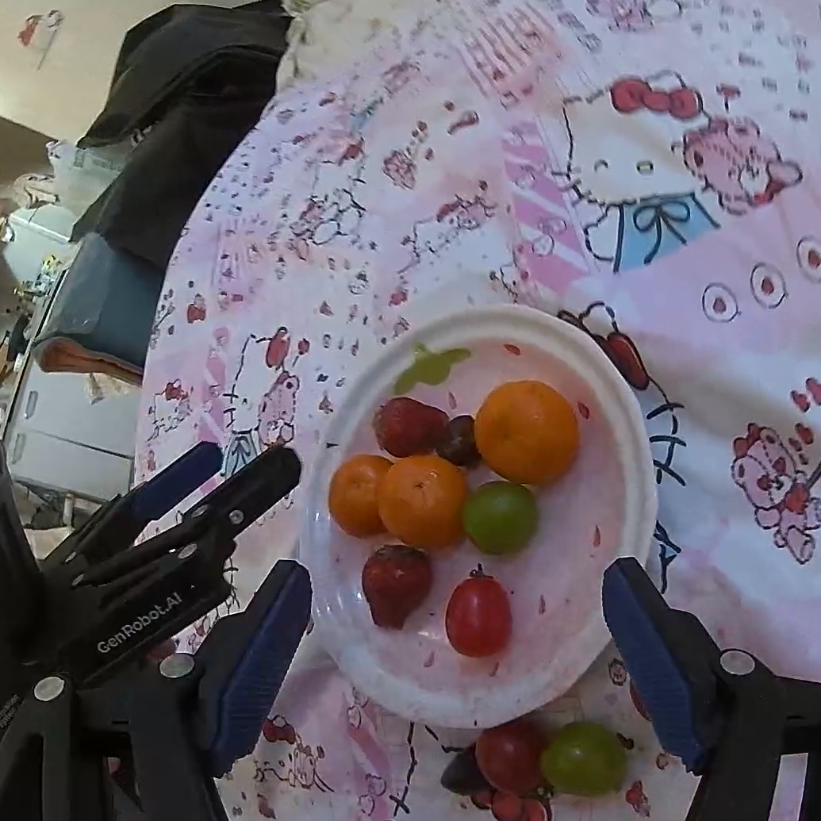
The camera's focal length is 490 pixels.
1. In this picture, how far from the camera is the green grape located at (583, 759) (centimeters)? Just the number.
15
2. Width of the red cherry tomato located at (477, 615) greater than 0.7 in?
yep
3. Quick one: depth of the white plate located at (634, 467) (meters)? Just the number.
0.17
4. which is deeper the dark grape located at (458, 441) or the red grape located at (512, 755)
dark grape
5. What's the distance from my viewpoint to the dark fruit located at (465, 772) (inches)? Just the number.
7
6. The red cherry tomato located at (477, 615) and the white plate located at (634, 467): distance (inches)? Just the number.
3
